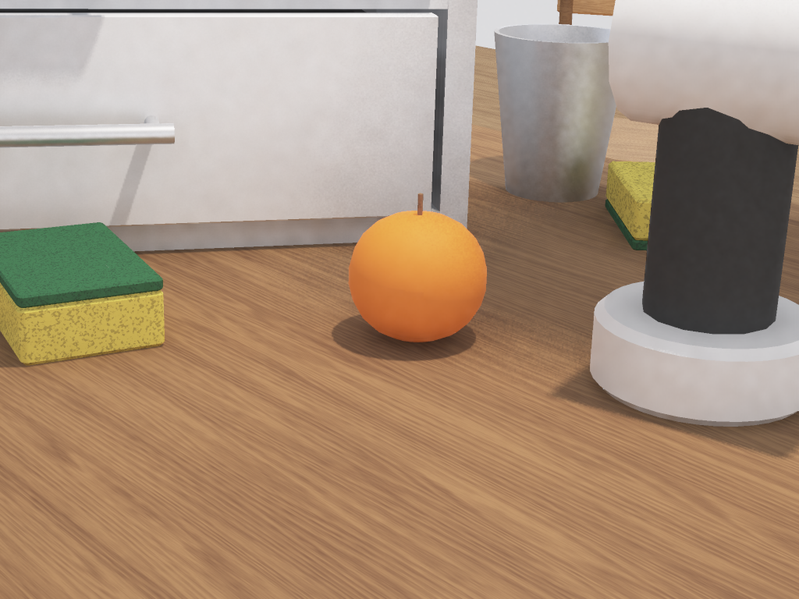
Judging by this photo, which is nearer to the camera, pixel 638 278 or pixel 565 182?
pixel 638 278

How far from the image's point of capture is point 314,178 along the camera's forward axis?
0.761 meters

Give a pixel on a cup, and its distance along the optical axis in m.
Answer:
(554,109), 0.866 m

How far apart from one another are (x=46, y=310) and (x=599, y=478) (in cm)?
25.7

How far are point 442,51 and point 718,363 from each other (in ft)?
1.009

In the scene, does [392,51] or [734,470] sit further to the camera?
[392,51]

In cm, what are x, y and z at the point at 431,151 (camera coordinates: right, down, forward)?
(1.8, -8.6, 77.2)

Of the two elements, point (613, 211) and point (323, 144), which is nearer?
point (323, 144)

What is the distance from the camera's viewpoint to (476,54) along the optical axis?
669.8 cm

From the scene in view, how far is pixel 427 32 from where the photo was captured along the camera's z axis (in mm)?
748

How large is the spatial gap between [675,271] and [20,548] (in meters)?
0.287

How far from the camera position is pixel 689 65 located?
1.721 ft

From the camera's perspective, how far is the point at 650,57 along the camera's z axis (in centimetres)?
53.2

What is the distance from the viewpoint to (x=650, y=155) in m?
2.565

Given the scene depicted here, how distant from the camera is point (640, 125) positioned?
283.3 cm

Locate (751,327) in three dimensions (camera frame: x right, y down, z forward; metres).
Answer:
(0.149, 0.012, 0.563)

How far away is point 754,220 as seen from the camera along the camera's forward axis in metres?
0.545

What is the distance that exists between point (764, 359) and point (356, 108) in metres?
0.303
